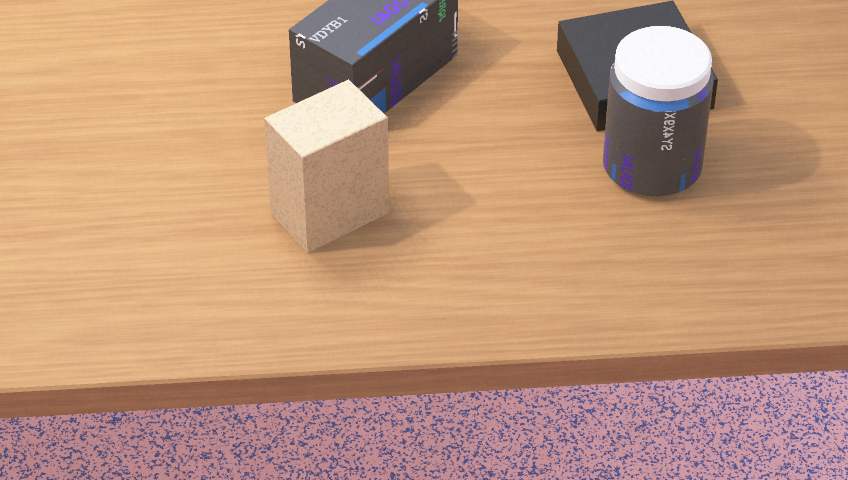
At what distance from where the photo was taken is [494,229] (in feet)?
4.988

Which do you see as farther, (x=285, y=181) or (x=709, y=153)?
(x=709, y=153)

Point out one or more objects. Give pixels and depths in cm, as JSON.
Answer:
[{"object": "box", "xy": [328, 165], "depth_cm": 145.8}]

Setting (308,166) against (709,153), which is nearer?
(308,166)

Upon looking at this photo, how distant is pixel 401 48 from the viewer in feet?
5.181

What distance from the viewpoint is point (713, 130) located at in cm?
159.3

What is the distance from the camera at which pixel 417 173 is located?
1.560m

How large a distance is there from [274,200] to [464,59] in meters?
0.221

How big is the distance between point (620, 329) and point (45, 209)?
1.373ft

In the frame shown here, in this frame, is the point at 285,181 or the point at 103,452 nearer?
the point at 285,181

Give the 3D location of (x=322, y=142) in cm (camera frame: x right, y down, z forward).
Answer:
(-6.8, -6.6, 144.7)

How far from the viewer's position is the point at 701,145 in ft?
4.996

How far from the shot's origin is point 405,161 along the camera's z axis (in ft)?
5.148

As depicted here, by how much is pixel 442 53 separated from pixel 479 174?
0.121 metres

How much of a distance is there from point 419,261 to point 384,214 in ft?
0.168

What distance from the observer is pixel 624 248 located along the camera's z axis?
59.35 inches

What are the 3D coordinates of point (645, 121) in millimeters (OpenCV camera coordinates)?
(153, -82, 1487)

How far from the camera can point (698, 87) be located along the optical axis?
147.7cm
